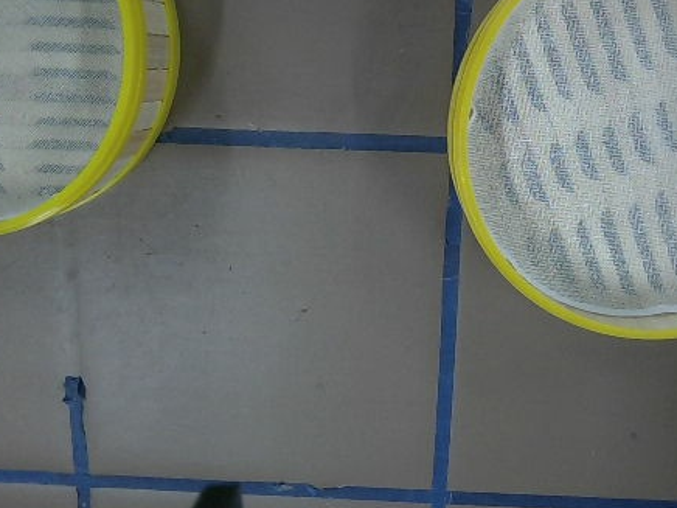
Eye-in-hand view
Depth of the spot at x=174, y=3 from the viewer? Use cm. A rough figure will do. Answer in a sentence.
The spot at x=174, y=3 appears at a camera distance of 43 centimeters.

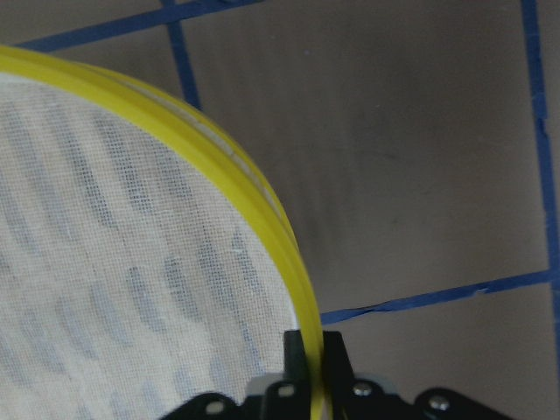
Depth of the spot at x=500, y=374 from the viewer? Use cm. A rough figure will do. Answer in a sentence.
The spot at x=500, y=374 appears at a camera distance of 33 centimeters.

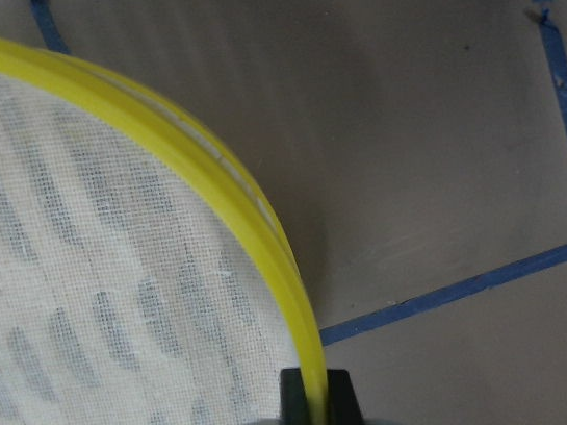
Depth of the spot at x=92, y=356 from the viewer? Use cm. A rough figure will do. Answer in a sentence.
The spot at x=92, y=356 appears at a camera distance of 17 centimeters.

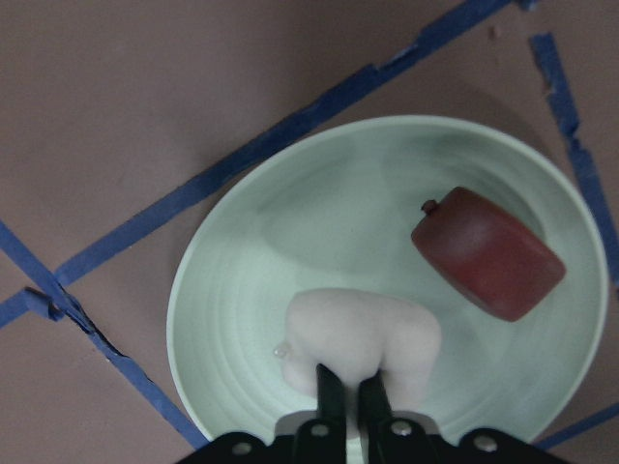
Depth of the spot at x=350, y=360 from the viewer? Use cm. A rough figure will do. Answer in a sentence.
The spot at x=350, y=360 appears at a camera distance of 14 centimeters.

